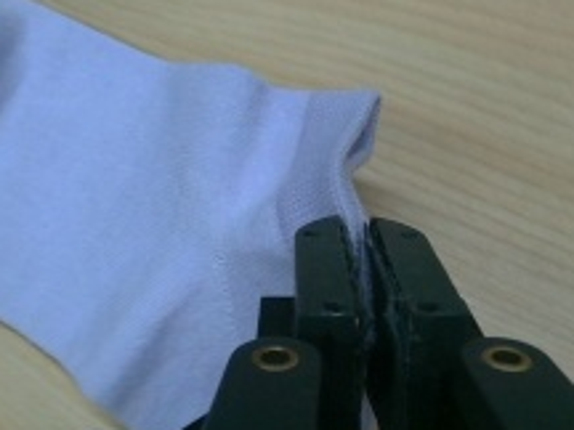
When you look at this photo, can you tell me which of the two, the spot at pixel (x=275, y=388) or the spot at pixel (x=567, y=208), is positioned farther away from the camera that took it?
spot at pixel (x=567, y=208)
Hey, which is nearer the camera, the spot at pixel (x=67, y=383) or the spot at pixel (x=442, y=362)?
spot at pixel (x=442, y=362)
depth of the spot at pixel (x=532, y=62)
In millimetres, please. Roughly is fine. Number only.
166
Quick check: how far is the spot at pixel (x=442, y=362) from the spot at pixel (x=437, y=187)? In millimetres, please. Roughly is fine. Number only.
82
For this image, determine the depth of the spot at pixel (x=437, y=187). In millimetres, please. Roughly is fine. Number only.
151
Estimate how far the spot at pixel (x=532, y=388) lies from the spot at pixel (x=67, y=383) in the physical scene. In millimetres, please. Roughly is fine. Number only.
106
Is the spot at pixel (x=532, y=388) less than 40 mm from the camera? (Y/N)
N
